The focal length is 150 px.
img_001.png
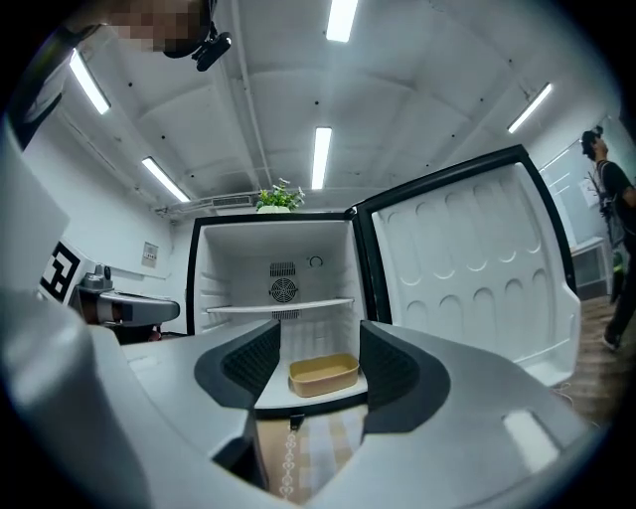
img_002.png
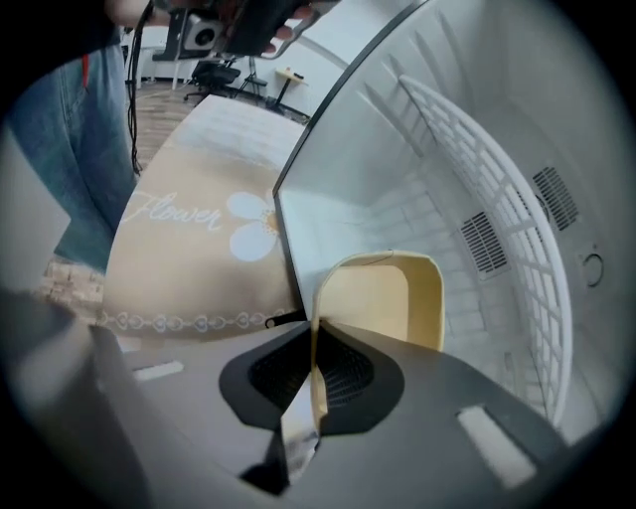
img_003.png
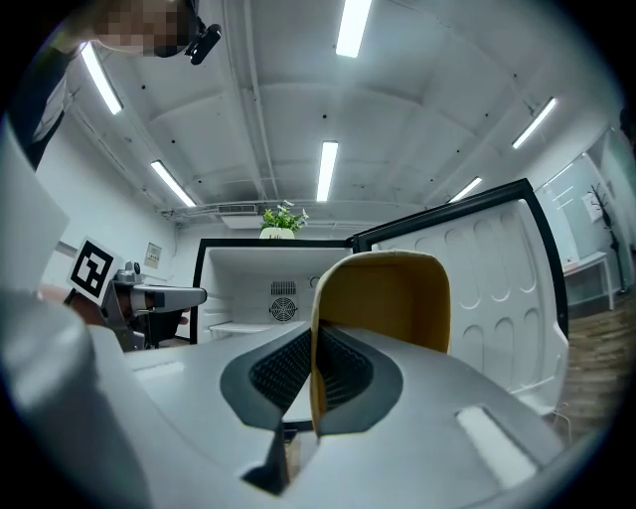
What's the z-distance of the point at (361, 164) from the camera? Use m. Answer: approximately 3.01m
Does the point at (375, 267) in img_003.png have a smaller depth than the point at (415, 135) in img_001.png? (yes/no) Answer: yes
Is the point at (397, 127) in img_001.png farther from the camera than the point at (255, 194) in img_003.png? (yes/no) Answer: no
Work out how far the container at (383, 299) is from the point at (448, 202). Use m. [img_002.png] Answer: approximately 0.21m
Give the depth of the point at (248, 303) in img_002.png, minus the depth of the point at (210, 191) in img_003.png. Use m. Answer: -2.81m
